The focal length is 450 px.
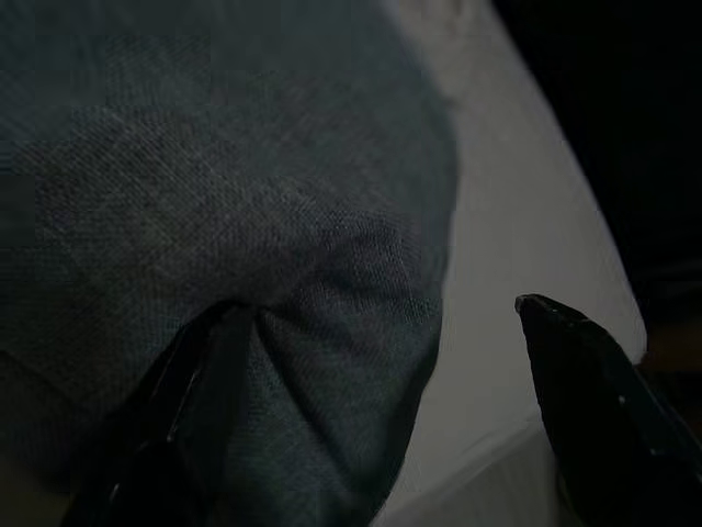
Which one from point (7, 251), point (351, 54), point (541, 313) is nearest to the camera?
point (7, 251)

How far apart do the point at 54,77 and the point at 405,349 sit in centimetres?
10.0

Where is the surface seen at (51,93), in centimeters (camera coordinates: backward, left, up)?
(-8.3, 5.7, 3.2)

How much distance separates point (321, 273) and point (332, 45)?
0.09 meters

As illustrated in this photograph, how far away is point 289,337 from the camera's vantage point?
0.360 feet

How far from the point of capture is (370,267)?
11.6 centimetres

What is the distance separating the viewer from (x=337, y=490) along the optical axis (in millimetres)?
115

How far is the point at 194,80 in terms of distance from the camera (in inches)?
3.96

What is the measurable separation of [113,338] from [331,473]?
0.203 feet

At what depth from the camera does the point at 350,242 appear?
11.2 centimetres

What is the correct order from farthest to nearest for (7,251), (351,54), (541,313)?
(351,54) → (541,313) → (7,251)

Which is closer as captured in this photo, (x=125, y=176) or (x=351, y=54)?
(x=125, y=176)

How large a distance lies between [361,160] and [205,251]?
0.177 ft

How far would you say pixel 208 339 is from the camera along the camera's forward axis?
0.08 meters

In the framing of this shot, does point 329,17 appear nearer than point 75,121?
No

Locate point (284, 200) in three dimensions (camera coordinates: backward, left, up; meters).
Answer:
(-0.098, 0.015, 0.014)

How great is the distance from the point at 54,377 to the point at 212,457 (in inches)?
1.39

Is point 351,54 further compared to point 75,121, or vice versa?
point 351,54

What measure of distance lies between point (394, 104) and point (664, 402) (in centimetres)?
12.3

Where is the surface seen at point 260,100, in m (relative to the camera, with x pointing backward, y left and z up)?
(-0.112, 0.024, 0.041)

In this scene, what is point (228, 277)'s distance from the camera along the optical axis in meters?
0.09

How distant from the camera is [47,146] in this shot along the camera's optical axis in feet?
0.26

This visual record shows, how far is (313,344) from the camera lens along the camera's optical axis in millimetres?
111
